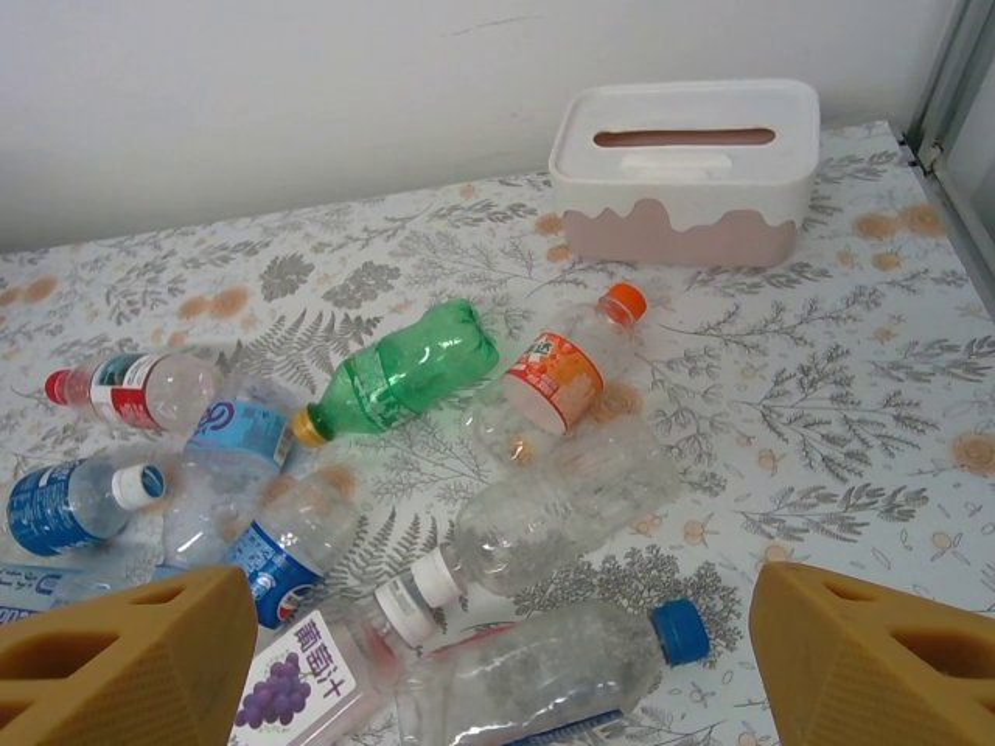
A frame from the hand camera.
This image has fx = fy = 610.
Operator: width of the blue cap at pixel <678, 622>?
Robot: 2.3 cm.
Operator: From this photo, how wide is the green bottle at pixel <381, 387>?
(A) 1.3 cm
(B) 2.8 cm
(C) 5.8 cm
Robot: (C)
Operator: Looking at the picture, what's the actual width of the box?
(A) 39.5 cm
(B) 18.1 cm
Robot: (B)
